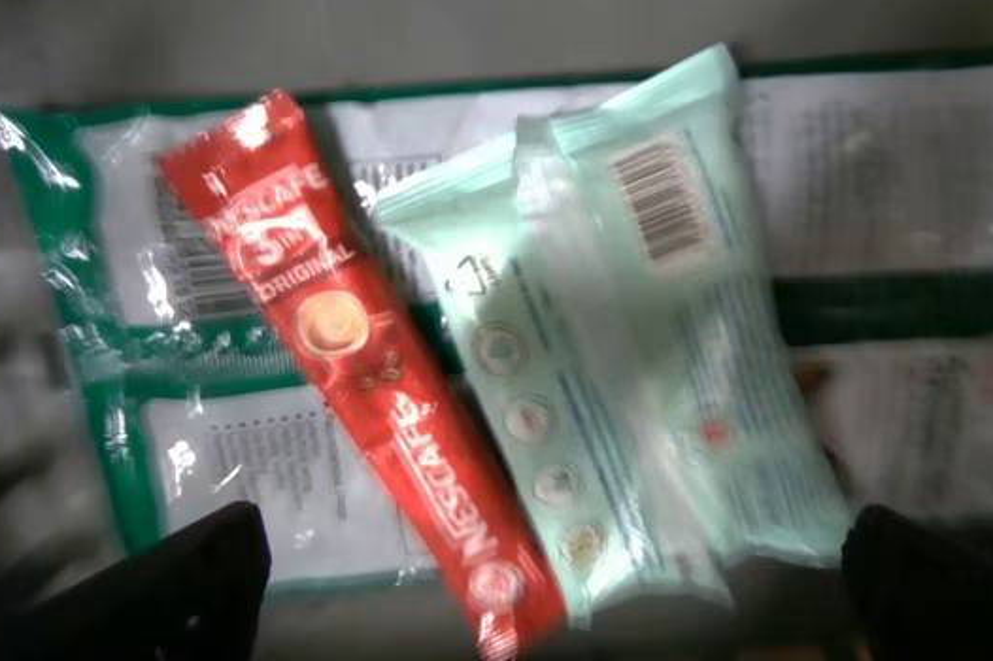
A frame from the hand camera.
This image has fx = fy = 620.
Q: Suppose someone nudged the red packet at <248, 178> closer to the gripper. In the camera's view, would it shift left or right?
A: Right.
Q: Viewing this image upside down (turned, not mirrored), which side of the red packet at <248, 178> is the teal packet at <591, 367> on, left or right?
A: Left.
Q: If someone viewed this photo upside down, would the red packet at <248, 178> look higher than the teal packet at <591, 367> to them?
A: No.
